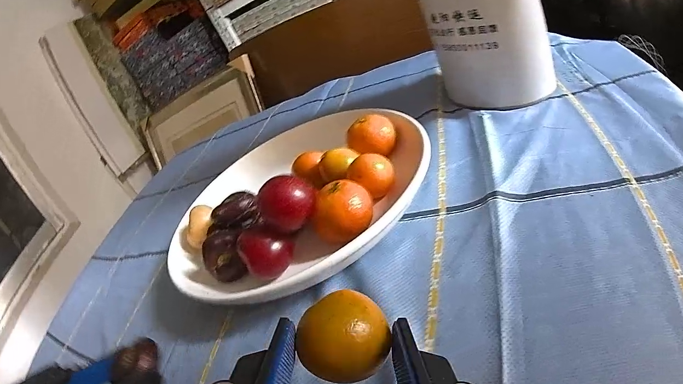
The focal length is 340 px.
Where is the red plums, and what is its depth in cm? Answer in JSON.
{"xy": [286, 204], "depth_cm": 21.2}
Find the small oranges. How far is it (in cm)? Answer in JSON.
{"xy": [342, 209], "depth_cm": 22.2}
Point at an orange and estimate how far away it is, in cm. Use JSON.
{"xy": [343, 343], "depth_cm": 11.0}
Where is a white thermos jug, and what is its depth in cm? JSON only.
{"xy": [485, 7], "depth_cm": 24.1}
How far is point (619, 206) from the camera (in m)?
0.170
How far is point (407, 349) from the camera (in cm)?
9.6
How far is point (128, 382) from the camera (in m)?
0.157
